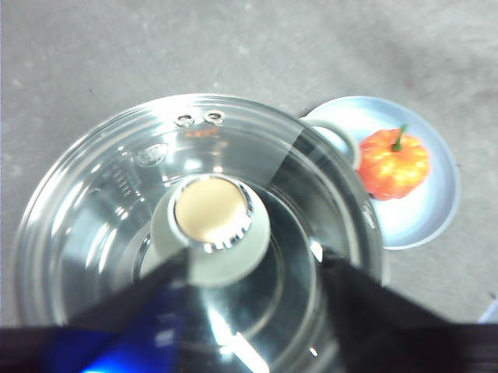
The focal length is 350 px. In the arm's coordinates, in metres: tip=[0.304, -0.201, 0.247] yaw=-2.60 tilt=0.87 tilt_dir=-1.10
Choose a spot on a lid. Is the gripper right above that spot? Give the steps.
Lid: pixel (223, 179)
Where the gripper would land: (236, 334)
Error right in the picture ≈ -0.013 m
Error up in the picture ≈ 0.057 m
Picture right, in the arm's axes = (cos(yaw), sin(yaw)) = (cos(-2.60), sin(-2.60)) = (-0.857, -0.516)
Picture up, in the arm's axes = (-sin(yaw), cos(yaw)) = (0.516, -0.857)
Move = error right × picture right + error up × picture up = -0.013 × (-0.857, -0.516) + 0.057 × (0.516, -0.857) = (0.041, -0.042) m
Goal = tip + move = (0.304, -0.201) + (0.041, -0.042) = (0.345, -0.243) m
Distance to move = √(0.041² + (-0.042)²) = 0.059 m
Lined up (within 0.02 m)? 0.059 ≥ 0.02, so no
